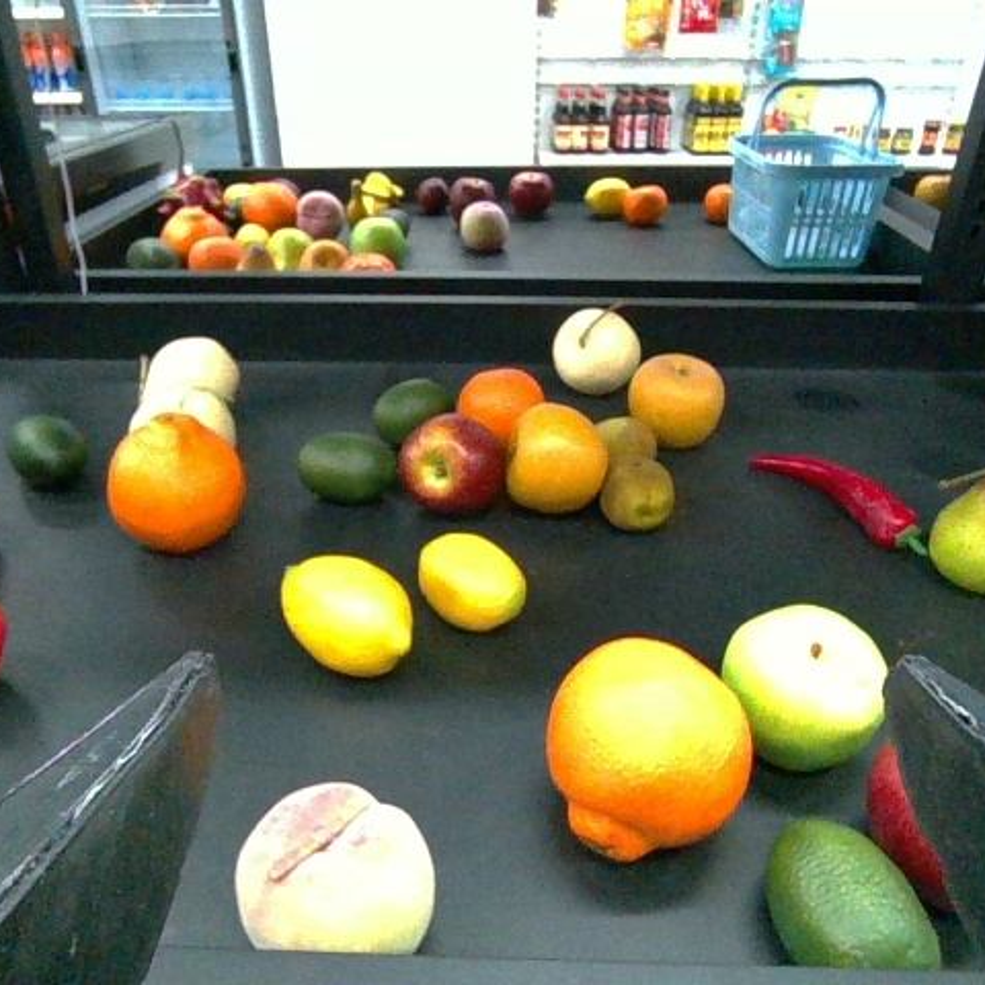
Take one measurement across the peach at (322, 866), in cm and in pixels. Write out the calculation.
Actual span ~ 8.0 cm
Endpoints: (237, 864), (434, 870)
Apparent span = sqrt((434 - 237)**2 + (870 - 864)**2) = 197 px
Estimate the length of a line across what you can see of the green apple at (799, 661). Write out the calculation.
Actual span ~ 8.6 cm
Endpoints: (775, 609), (845, 760)
Apparent span = sqrt((845 - 775)**2 + (760 - 609)**2) = 166 px
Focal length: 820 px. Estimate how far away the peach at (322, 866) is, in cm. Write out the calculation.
Depth = focal length * actual span / apparent span = 820 * 8.0 / 197 = 33.3 cm
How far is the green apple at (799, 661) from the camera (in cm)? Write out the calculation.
Depth = focal length * actual span / apparent span = 820 * 8.6 / 166 = 42.5 cm
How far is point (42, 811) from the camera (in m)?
0.071
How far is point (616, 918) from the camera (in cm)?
37.0
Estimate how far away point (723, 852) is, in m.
0.396
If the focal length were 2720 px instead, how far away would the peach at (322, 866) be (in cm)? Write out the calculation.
Depth = focal length * actual span / apparent span = 2720 * 8.0 / 197 = 110.5 cm
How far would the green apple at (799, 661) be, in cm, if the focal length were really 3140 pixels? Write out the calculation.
Depth = focal length * actual span / apparent span = 3140 * 8.6 / 166 = 162.7 cm
